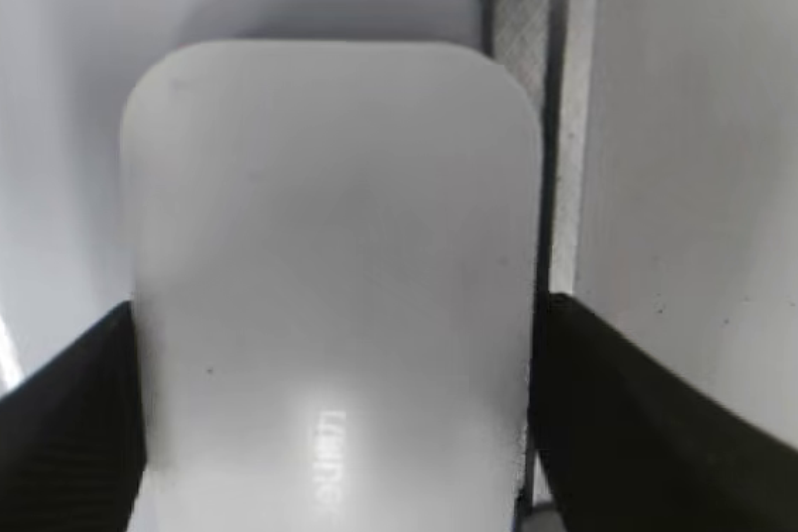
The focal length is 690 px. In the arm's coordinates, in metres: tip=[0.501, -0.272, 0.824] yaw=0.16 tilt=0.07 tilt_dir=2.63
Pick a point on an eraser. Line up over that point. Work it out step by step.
Eraser: at (332, 237)
Going straight down, the gripper lands at: (342, 342)
Offset right in the image: about -0.001 m
Offset up in the image: about 0.025 m
Image right, in the arm's axes = (cos(yaw), sin(yaw)) = (cos(0.16), sin(0.16)) = (0.987, 0.159)
Image up, in the arm's axes = (-sin(yaw), cos(yaw)) = (-0.159, 0.987)
Move = offset right * image right + offset up * image up = -0.001 * (0.987, 0.159) + 0.025 * (-0.159, 0.987) = (-0.005, 0.025) m
Goal = tip + move = (0.501, -0.272) + (-0.005, 0.025) = (0.496, -0.247) m
Distance to move = sqrt((-0.005)^2 + 0.025^2) = 0.025 m
Already lined up (within 0.02 m)? 0.025 >= 0.02, so no
